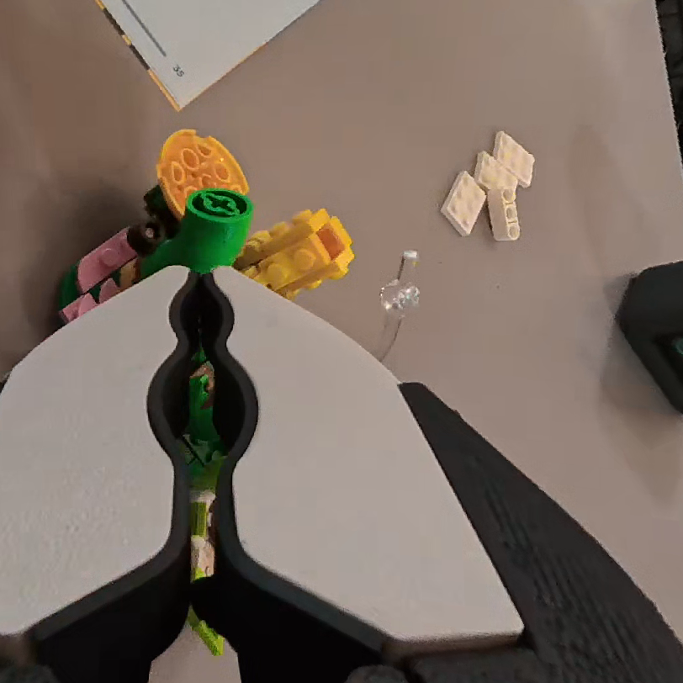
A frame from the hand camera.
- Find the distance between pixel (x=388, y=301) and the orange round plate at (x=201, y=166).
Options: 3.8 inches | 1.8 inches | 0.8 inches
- 3.8 inches
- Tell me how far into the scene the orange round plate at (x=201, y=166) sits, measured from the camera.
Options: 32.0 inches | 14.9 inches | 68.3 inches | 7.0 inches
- 7.0 inches
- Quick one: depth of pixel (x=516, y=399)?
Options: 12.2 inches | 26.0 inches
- 12.2 inches
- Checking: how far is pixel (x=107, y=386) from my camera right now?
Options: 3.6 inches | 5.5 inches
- 3.6 inches
